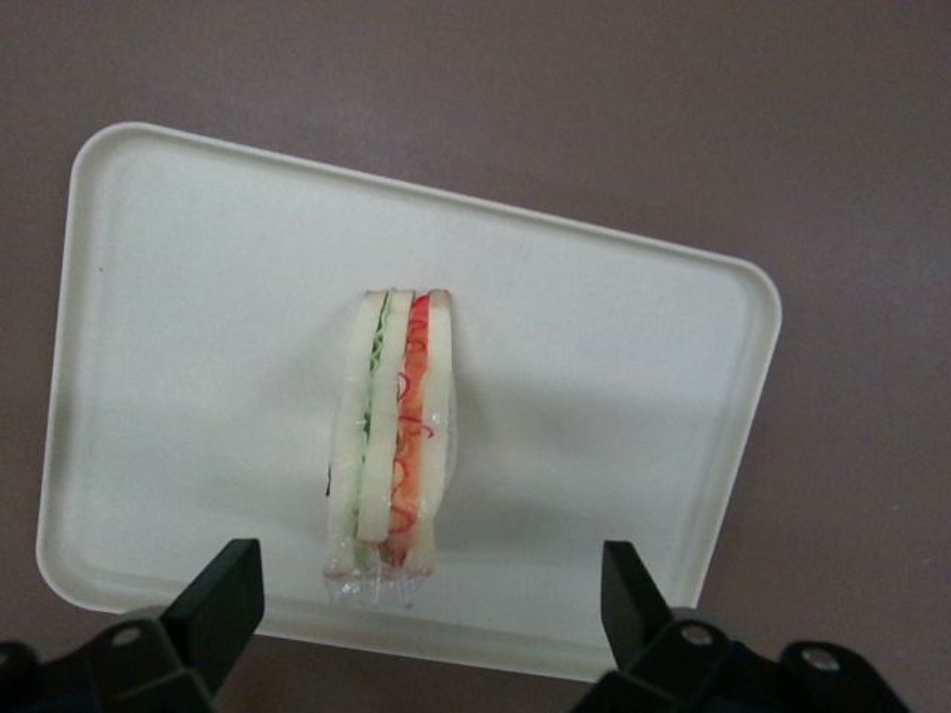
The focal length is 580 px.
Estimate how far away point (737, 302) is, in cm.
32.7
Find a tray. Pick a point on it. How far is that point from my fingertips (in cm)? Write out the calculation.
Where the fingertips would meet: pixel (436, 548), depth ≈ 16.3 cm
Tray: pixel (223, 260), depth ≈ 30.5 cm
Forward = object depth - fingertip depth = 30.5 - 16.3 = 14.2 cm
Right of the fingertips ≈ -12.4 cm
Down from the fingertips ≈ -10.7 cm
Straight-line distance = √(forward² + right² + down²) = √(14.2² + (-12.4)² + (-10.7)²) = 21.7 cm
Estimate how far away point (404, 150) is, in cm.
30.2
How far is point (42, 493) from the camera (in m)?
0.313
